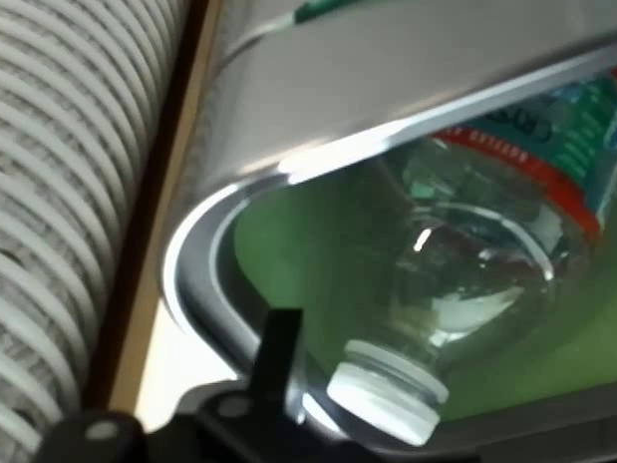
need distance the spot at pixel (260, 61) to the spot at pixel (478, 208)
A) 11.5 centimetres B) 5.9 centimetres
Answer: B) 5.9 centimetres
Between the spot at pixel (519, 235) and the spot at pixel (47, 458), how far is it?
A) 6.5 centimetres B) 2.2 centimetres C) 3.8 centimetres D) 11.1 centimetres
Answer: D) 11.1 centimetres
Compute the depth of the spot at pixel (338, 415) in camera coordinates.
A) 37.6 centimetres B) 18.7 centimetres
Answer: B) 18.7 centimetres
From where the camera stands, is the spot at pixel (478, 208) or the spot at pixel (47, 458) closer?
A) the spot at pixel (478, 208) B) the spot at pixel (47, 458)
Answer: B) the spot at pixel (47, 458)
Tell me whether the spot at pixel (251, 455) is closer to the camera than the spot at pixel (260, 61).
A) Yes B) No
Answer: A) Yes
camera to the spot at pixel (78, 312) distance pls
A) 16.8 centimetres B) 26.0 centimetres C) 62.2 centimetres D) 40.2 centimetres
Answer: A) 16.8 centimetres
